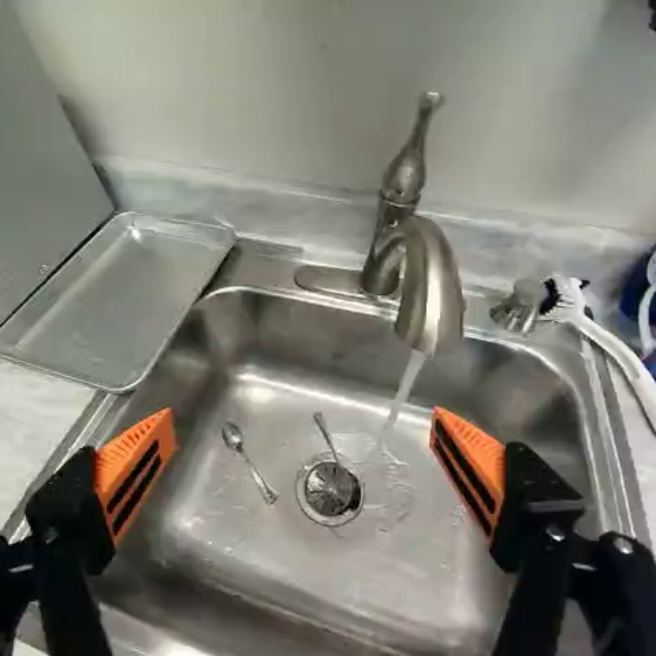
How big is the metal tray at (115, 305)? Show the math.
Actual span ≈ 32.4 cm
Opposite edges: (52, 372), (194, 223)
Span in pixels = √((194 − 52)² + (372 − 223)²) = 206 px
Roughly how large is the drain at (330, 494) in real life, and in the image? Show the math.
Actual span ≈ 11.2 cm
Opposite edges: (303, 467), (353, 517)
Span in pixels = √((353 − 303)² + (517 − 467)²) = 71 px
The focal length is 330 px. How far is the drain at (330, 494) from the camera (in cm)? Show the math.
Depth = focal length × actual span ÷ span in pixels = 330 × 11.2 ÷ 71 = 52.1 cm
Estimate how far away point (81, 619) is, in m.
0.081
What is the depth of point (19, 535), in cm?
31.4
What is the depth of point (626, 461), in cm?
35.0
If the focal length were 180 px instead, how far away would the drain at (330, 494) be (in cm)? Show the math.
Depth = focal length × actual span ÷ span in pixels = 180 × 11.2 ÷ 71 = 28.4 cm
